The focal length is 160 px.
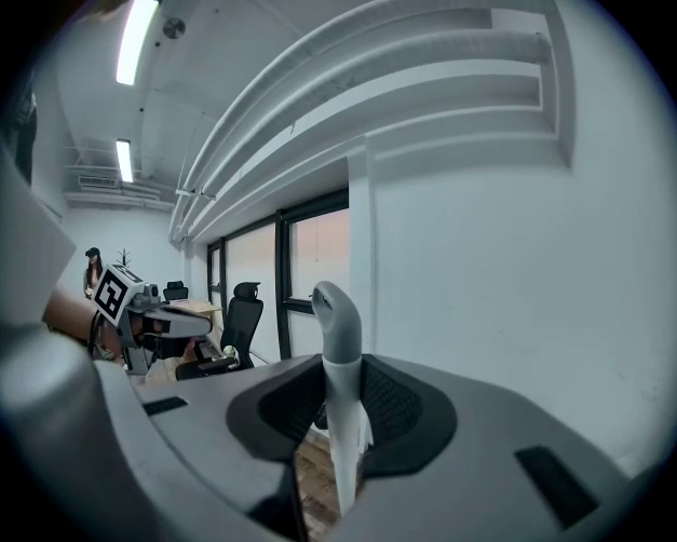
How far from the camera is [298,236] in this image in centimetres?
147.2

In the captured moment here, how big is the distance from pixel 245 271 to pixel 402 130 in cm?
229.4

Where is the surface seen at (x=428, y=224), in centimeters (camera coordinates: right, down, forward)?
(37.3, -19.8, 61.8)

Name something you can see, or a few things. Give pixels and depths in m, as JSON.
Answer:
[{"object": "broom", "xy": [341, 425], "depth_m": 0.096}]

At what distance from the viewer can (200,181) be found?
1243mm

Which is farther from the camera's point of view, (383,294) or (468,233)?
(383,294)

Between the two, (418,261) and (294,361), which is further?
(418,261)

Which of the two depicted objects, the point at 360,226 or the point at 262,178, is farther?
the point at 262,178

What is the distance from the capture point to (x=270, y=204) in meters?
1.384

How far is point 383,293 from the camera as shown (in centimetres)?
72.9

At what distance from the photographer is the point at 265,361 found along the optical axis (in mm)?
1866

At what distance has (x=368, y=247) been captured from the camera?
0.727 metres

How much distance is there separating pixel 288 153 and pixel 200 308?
2.211m

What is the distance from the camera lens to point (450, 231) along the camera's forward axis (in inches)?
22.35

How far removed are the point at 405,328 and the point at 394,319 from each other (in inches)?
2.55

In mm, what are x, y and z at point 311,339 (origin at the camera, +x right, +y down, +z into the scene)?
(-248, 626, 1415)

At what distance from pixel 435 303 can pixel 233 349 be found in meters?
1.497

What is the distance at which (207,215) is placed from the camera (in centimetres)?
200.2
